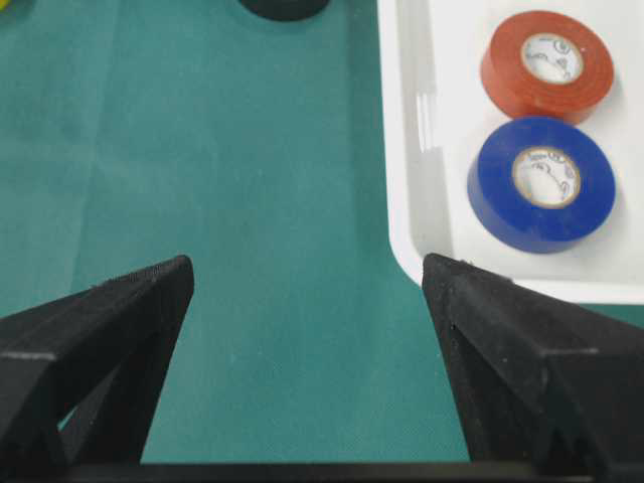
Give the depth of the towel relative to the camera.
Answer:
I can't find the towel in this picture.
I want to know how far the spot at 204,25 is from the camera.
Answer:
0.388 metres
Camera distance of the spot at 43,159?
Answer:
0.344 metres
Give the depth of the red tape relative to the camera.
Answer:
0.384 metres
